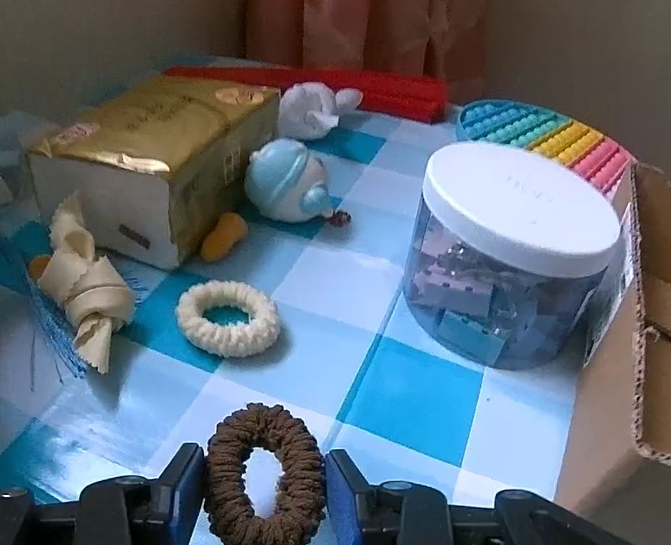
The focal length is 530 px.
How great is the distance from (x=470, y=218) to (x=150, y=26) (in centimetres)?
46.5

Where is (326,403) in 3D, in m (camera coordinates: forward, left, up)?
(0.223, 0.003, -0.055)

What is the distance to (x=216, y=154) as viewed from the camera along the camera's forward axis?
281 mm

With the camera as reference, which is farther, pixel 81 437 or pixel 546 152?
pixel 546 152

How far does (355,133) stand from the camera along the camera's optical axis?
449mm

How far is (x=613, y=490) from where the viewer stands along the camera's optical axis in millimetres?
147

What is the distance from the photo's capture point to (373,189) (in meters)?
0.372

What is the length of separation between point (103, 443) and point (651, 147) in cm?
124.9

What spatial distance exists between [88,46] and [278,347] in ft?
1.251

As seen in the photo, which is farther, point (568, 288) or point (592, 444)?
point (568, 288)

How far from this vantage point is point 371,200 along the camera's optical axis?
0.360 metres

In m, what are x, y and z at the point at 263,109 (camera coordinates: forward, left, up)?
(0.324, 0.043, 0.102)

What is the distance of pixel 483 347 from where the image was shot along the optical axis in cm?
24.9

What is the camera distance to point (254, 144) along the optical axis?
0.325m

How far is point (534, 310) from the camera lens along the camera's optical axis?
0.232 meters

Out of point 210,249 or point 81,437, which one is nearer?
point 81,437

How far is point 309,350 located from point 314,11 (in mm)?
492

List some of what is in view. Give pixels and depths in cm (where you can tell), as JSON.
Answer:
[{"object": "cream scrunchie", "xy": [228, 318], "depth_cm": 25.5}, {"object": "brown scrunchie", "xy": [264, 481]}, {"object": "knotted cream cloth", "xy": [86, 284], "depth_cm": 20.6}]
